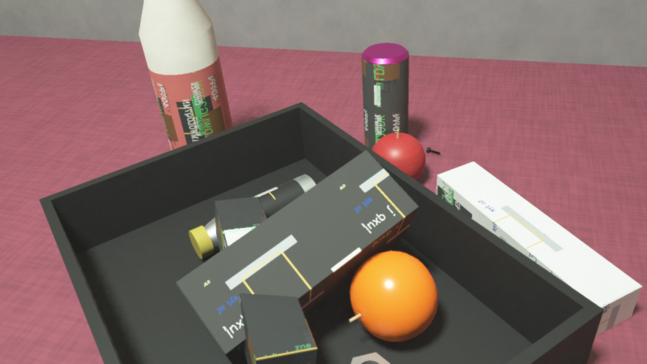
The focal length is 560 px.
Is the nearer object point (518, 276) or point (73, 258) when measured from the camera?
point (518, 276)

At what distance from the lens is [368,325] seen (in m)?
0.439

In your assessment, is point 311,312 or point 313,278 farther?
point 311,312

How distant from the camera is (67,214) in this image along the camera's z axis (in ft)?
1.826

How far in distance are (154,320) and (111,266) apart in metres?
0.096

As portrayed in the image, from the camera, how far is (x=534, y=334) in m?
0.444

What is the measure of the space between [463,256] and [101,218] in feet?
1.196

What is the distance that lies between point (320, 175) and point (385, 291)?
0.863 feet

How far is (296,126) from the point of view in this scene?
0.665 meters

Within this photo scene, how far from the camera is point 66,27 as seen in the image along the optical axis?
1.109m

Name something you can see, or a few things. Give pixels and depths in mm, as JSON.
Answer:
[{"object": "can", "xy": [385, 91], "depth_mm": 621}, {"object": "box", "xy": [540, 240], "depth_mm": 497}]

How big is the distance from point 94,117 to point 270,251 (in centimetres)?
52.9

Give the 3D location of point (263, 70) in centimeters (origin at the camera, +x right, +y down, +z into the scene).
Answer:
(-10.0, -18.5, 92.6)

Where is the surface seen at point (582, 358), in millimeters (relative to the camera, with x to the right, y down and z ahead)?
(189, 129, 407)

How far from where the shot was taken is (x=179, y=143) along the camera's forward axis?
626 mm

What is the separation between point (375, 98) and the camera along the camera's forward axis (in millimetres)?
631

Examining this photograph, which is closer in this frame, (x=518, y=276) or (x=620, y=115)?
(x=518, y=276)

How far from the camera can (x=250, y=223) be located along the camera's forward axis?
1.618 ft
